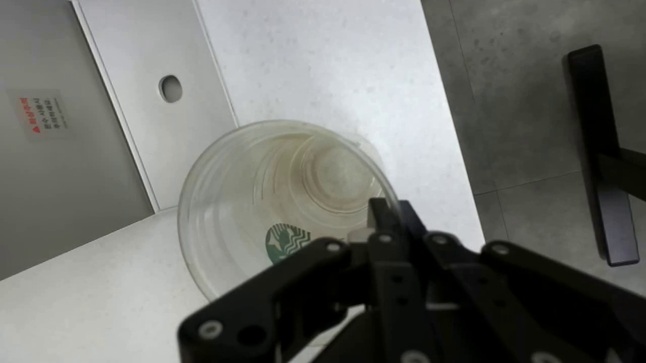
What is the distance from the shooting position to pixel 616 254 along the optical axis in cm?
100.6

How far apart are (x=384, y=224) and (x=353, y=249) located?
18 mm

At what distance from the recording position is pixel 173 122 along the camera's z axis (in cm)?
28.5

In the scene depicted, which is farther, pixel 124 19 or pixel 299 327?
pixel 124 19

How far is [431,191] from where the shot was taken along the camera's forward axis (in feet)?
0.878

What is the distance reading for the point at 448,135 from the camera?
256mm

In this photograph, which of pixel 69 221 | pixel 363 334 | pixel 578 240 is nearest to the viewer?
pixel 363 334

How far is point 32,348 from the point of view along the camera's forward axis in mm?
425

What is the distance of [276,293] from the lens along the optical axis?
96 millimetres

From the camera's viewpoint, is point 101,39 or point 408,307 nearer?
point 408,307

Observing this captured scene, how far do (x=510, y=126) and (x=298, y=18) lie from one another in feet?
3.093

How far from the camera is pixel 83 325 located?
39.4 cm

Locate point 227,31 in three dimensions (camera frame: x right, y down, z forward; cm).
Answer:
(-7.4, -11.5, 28.0)

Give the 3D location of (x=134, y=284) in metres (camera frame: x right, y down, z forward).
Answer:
(-0.185, 0.098, 0.360)

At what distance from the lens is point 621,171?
0.852 m

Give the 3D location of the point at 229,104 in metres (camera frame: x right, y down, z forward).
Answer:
(-0.071, -0.058, 0.274)

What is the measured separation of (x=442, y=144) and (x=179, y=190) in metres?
0.208

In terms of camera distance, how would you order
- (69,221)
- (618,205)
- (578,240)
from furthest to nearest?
(578,240) > (618,205) > (69,221)

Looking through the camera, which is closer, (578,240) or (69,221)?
(69,221)

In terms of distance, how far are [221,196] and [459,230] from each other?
6.74 inches

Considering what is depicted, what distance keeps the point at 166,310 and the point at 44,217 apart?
0.559ft

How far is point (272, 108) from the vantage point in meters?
0.283

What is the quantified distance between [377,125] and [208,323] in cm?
20.6
